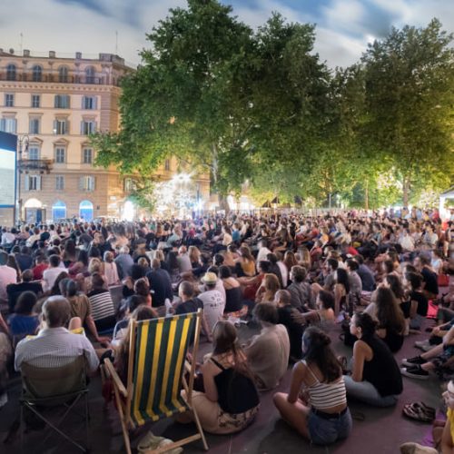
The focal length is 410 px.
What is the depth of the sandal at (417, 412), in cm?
428.1
